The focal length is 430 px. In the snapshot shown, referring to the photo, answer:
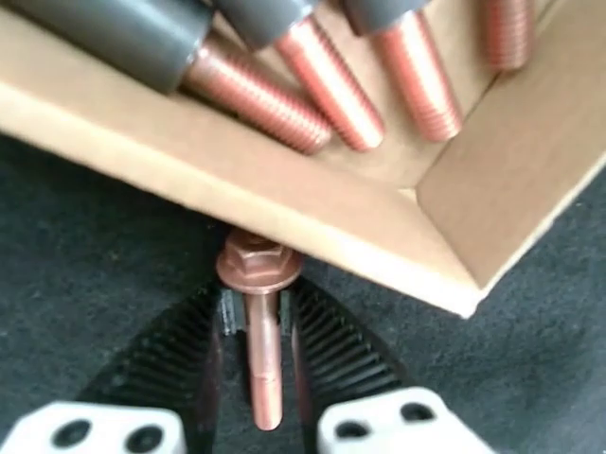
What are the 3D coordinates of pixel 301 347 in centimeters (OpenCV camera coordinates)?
(0.2, 2.8, 9.6)

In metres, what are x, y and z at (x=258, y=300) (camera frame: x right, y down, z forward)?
(-0.009, 0.020, 0.108)

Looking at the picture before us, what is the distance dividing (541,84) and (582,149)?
0.061 ft

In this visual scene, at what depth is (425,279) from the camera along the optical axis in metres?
0.07

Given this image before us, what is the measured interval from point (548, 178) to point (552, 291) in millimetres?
60

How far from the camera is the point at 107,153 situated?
0.06 m

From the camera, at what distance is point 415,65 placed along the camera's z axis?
0.277ft

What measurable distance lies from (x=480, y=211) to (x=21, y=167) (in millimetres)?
102

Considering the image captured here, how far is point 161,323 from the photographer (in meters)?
0.10

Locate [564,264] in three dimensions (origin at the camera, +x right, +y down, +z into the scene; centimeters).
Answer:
(7.0, 1.1, 11.3)

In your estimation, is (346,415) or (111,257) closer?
(346,415)

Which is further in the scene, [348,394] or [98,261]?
[98,261]

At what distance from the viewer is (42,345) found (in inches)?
4.92

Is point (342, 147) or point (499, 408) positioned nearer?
point (342, 147)

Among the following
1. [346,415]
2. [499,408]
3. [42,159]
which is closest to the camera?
[346,415]

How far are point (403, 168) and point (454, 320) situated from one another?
0.05 m

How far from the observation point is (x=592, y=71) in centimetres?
6.8

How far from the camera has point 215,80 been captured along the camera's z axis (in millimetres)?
81

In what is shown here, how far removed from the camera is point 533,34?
0.08m

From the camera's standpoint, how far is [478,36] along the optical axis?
0.09 m

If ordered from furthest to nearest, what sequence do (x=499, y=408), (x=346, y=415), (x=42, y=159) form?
(x=499, y=408), (x=42, y=159), (x=346, y=415)

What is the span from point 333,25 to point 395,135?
28 mm

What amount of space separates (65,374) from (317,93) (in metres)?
0.11
